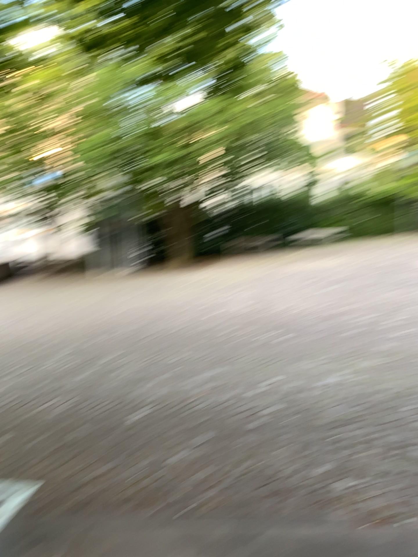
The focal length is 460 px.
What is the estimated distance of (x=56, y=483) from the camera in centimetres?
318

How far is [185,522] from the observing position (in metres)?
2.56

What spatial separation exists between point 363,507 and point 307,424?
1143 mm

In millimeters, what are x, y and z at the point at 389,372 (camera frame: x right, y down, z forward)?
(1809, 958, 4668)

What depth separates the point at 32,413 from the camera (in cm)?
469

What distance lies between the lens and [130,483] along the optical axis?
311 cm

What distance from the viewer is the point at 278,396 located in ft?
14.5

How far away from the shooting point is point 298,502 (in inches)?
107

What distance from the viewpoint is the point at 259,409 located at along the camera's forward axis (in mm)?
4160

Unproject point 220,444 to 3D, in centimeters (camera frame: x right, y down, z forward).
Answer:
(8, 129, 358)

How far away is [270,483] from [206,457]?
593mm

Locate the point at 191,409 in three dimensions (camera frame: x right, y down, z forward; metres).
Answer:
(-0.17, 1.23, 4.32)

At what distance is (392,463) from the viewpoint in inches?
122

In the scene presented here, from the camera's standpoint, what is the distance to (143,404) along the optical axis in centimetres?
457

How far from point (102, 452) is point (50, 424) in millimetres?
965
